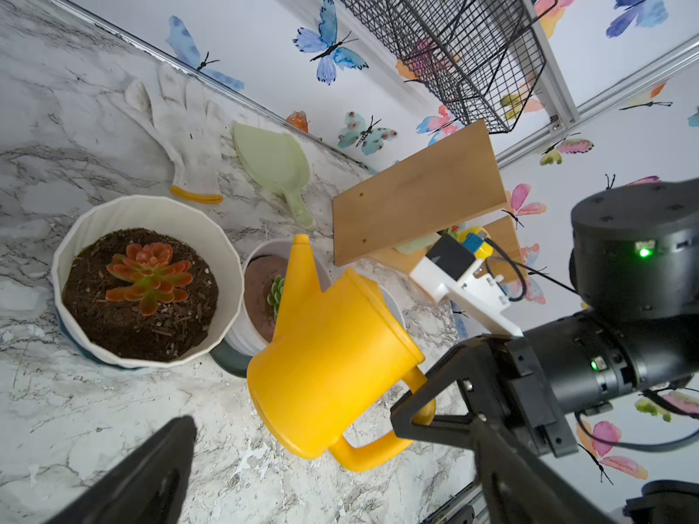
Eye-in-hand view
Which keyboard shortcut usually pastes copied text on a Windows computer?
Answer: Ctrl+V
Which object, the spot at (223, 296) or the pale green scoop located at (276, 162), has more distance to the camera? Answer in a sentence.
Answer: The pale green scoop located at (276, 162) sits farther back.
Would you say the point located at (180, 131) sits under 0.19 m away from the camera? Answer yes or no.
Answer: No.
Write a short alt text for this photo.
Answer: A robot gripper holds a yellow watering can near potted succulents on a marble-patterned surface.
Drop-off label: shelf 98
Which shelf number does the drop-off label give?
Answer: Shelf 98
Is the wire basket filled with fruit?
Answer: No, it looks empty.
The spot at (81, 84) vs the reddish succulent located at (147, 277): how much deeper into the scene is the first? Tell me briefly.
Answer: Something like 0.105 m.
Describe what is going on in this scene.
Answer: A black robot arm holds a yellow watering can by its handle over a marble-patterned surface with potted succulents. Gloves and a pale green scoop lie nearby, and the walls are decorated with colourful butterflies.
